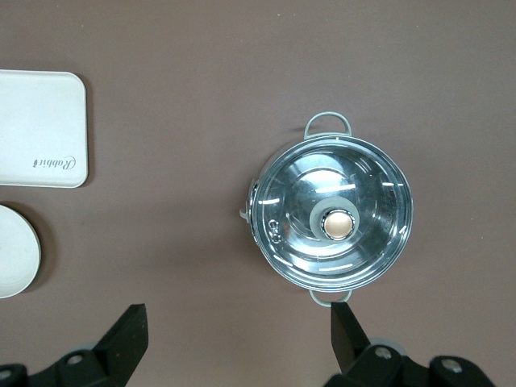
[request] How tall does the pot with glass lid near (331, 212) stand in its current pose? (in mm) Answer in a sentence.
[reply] It stands 179 mm high.
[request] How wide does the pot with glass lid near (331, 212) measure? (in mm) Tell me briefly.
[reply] Something like 245 mm.
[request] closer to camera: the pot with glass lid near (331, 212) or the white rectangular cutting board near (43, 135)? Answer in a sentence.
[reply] The closer one is the pot with glass lid.
